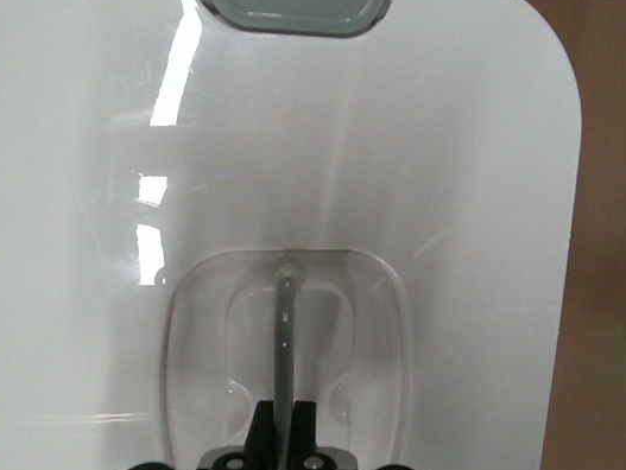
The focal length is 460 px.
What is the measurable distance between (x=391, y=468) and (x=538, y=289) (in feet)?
0.370

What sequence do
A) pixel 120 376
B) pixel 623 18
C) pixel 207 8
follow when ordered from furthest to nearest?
pixel 623 18 → pixel 120 376 → pixel 207 8

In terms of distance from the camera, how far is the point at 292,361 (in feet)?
0.555

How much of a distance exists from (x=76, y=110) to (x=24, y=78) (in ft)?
0.057

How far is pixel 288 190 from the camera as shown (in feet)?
0.588

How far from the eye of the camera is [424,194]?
7.20 inches

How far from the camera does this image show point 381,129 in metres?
0.176

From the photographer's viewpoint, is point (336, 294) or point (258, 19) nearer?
point (258, 19)

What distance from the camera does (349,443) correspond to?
0.193m

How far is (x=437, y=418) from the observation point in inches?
7.76

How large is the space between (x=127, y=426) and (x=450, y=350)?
0.448 ft

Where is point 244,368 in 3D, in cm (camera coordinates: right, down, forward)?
(-2.8, 5.4, 18.4)

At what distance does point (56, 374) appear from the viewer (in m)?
0.173

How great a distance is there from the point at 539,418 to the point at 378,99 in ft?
0.511

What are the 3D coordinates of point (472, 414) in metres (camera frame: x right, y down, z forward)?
(0.070, 0.079, 0.198)

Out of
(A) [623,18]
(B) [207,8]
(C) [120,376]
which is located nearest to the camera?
(B) [207,8]

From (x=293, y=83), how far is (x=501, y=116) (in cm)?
7.9

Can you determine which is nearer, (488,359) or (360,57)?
(360,57)

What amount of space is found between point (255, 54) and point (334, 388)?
0.438ft

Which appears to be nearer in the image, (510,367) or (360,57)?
(360,57)

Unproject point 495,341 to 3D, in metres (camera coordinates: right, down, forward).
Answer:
(0.078, 0.045, 0.193)

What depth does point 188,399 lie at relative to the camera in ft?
0.607

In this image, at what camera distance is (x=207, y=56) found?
0.162 meters
